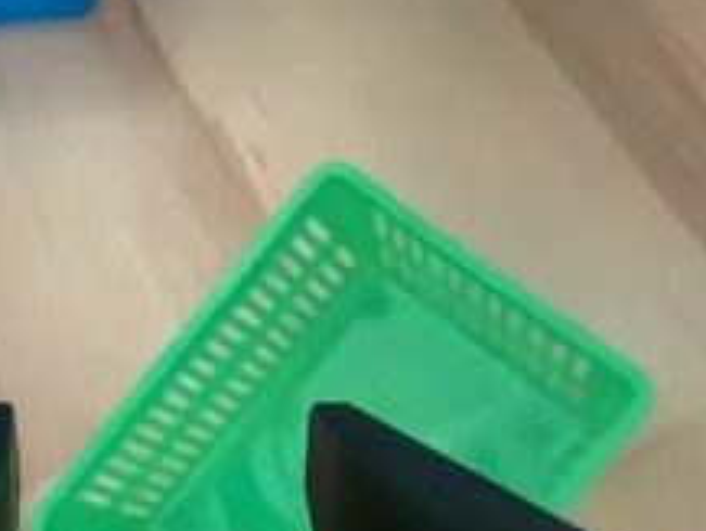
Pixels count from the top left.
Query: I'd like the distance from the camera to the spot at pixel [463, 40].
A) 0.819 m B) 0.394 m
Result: B
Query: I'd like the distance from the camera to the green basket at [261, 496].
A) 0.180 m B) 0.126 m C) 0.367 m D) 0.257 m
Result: C
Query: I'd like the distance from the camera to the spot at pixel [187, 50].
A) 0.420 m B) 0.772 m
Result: A
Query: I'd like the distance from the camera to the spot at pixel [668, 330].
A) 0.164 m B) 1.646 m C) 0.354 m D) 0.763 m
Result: C
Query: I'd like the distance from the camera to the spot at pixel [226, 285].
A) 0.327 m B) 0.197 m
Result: A
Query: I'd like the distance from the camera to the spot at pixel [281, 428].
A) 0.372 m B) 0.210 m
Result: A
